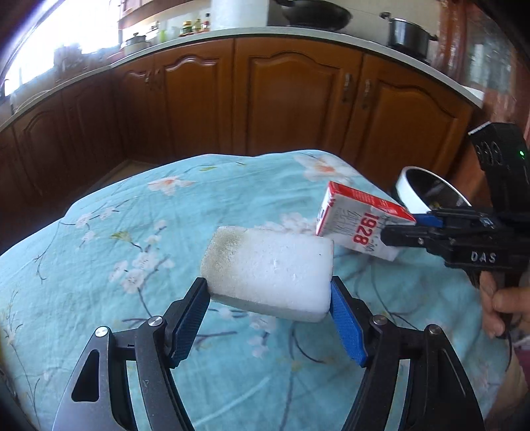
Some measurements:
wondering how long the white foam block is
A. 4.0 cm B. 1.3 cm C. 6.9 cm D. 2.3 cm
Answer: C
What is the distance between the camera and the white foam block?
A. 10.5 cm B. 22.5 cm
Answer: A
